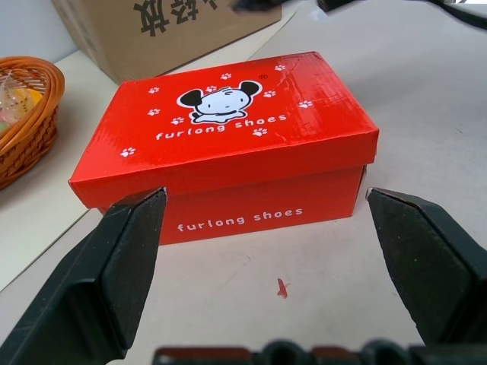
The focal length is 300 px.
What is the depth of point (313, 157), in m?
0.198
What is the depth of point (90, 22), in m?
0.393
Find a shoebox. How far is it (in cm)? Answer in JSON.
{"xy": [259, 144], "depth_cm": 19.5}
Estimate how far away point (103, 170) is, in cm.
20.3
